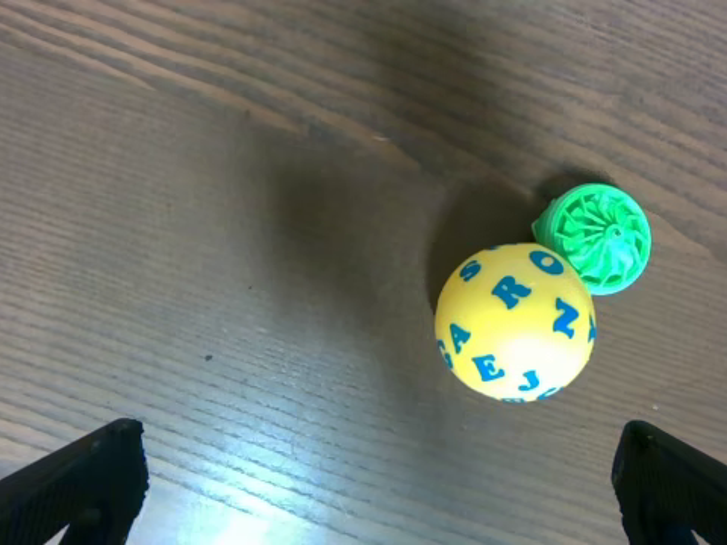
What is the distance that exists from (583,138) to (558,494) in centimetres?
18.0

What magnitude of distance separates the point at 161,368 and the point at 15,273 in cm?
8.0

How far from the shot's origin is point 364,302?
0.239m

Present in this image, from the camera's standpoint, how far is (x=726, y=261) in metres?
0.252

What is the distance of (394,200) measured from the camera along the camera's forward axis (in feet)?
0.798

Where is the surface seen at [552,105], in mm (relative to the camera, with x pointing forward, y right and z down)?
(252, 98, -87)

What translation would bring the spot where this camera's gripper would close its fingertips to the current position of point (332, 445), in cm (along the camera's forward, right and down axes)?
(13.8, -1.6, 4.8)

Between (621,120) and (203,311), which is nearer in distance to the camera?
(203,311)

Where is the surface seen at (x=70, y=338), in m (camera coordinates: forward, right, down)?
(0.229, -0.136, 0.030)

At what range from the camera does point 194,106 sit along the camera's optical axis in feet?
0.789

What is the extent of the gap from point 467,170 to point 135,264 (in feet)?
0.548

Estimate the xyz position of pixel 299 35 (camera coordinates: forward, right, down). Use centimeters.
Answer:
(24.6, -3.2, -11.9)

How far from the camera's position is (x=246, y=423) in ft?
0.758

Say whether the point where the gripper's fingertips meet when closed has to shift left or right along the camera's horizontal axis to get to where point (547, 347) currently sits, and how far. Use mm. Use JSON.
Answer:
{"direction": "right", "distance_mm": 66}

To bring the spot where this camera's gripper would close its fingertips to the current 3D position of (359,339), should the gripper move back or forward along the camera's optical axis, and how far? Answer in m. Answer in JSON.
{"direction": "forward", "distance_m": 0.142}

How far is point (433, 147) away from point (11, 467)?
24.7cm

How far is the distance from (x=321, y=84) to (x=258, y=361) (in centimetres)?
13.9

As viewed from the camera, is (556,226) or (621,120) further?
(621,120)

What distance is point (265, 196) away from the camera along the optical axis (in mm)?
240

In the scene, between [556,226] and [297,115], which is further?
[297,115]

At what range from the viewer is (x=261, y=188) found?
0.786ft

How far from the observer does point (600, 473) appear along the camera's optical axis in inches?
9.45

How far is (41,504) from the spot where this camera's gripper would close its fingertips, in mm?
53

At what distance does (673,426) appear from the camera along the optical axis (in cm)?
24.4

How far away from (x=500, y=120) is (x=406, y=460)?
0.577 feet
